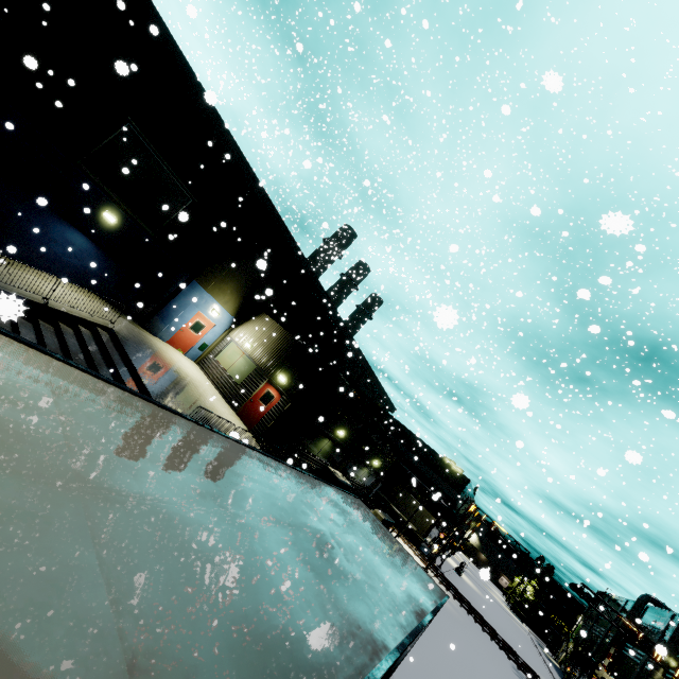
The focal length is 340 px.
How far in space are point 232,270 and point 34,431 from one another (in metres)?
18.5

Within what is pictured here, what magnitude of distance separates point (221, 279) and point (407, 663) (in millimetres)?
19487

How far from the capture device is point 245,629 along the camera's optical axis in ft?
5.66

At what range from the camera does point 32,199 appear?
1258 cm

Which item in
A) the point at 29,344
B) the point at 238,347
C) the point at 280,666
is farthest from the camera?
the point at 238,347

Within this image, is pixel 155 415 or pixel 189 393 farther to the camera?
pixel 189 393

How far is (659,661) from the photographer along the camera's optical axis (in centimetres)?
2572

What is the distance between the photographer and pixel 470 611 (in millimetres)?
33750

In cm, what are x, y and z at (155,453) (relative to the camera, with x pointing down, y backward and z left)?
(83, -248, 134)

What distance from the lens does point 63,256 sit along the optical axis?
1398 centimetres

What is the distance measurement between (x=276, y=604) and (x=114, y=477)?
1.25 m

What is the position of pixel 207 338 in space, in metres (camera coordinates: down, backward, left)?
(-0.03, -20.19, 7.85)

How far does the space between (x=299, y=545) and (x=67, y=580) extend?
7.42 ft

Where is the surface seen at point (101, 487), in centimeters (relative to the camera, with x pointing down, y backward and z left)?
(77, -176, 123)

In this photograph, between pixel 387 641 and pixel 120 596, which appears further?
pixel 387 641

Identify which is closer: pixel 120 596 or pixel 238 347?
pixel 120 596

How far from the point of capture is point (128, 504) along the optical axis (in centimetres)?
182

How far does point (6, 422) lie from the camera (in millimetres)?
1623

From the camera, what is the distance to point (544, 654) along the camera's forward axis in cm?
5700

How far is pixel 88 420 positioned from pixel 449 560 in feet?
244

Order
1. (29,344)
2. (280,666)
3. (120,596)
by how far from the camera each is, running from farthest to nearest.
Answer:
(29,344) > (280,666) > (120,596)

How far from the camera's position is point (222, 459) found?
341cm

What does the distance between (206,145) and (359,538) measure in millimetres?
16957
